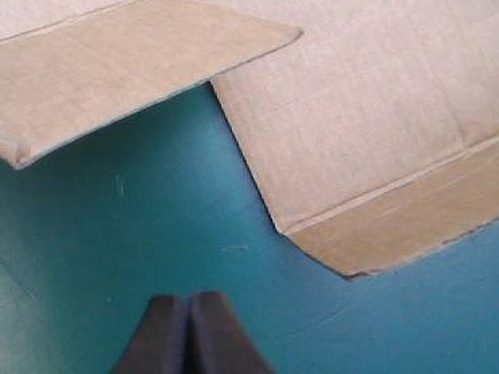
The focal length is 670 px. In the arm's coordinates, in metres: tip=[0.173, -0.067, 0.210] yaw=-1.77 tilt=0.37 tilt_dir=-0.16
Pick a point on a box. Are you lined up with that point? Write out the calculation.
Box: pixel (401, 54)
Where the gripper would land: (189, 253)
Offset right in the picture ≈ 0.080 m
Offset up in the picture ≈ 0.071 m
Picture right, in the arm's axes = (cos(yaw), sin(yaw)) = (cos(-1.77), sin(-1.77)) = (-0.198, -0.980)
Picture up, in the arm's axes = (-sin(yaw), cos(yaw)) = (0.980, -0.198)
Move = offset right × picture right + offset up × picture up = 0.080 × (-0.198, -0.980) + 0.071 × (0.980, -0.198) = (0.054, -0.092) m
New position = tip + move = (0.173, -0.067) + (0.054, -0.092) = (0.227, -0.159) m
Distance to move = √(0.054² + (-0.092)²) = 0.107 m
Lined up (within 0.02 m)? 0.107 ≥ 0.02, so no
